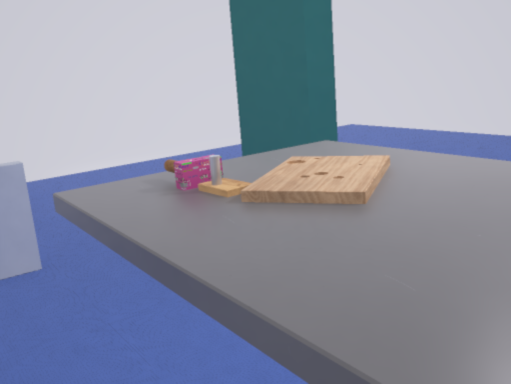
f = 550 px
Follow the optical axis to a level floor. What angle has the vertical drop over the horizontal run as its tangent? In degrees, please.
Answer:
14°
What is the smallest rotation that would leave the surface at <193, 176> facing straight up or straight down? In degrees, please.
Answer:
90°
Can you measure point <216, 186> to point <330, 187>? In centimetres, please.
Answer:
15.8 cm
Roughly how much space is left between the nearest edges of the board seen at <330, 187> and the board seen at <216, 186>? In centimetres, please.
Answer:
0.4 cm
